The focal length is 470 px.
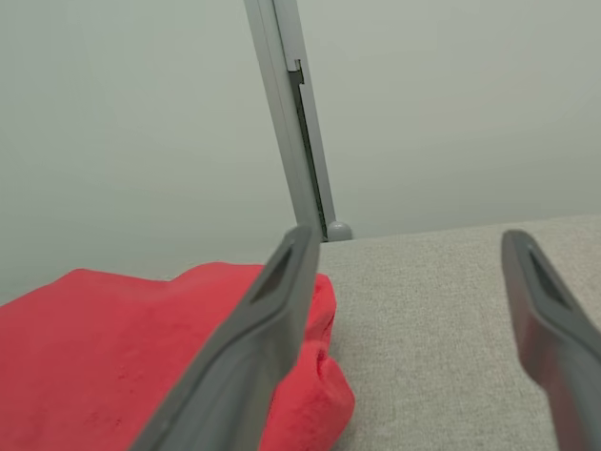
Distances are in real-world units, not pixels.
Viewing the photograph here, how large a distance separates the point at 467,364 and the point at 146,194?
64.0cm

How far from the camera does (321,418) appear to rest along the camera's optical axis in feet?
0.73

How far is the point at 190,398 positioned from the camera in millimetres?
72

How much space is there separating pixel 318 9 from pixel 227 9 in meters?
0.12

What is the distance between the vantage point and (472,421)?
237 mm

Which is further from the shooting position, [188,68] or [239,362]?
[188,68]

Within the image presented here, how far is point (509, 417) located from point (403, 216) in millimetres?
519

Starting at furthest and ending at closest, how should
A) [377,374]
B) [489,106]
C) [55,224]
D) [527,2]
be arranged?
[55,224] → [489,106] → [527,2] → [377,374]

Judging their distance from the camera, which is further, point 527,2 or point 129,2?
point 129,2

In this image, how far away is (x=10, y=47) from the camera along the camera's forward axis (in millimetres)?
741

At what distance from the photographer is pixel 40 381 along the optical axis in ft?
0.88

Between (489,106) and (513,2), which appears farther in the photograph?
(489,106)

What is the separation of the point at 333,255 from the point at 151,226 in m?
0.46

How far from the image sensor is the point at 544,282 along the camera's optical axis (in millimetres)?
84

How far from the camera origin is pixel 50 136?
0.79 m

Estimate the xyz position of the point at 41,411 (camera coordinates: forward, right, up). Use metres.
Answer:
(0.257, -0.122, -0.089)

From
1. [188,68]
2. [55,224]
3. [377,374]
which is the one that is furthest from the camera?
[55,224]

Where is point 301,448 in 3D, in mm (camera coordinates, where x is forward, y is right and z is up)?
(214, 1, -99)

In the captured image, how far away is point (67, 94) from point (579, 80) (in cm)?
73.5

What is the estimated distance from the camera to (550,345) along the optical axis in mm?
72

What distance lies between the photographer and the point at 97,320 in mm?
281

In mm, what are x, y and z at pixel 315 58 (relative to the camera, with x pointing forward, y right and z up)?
(657, 22, 233)
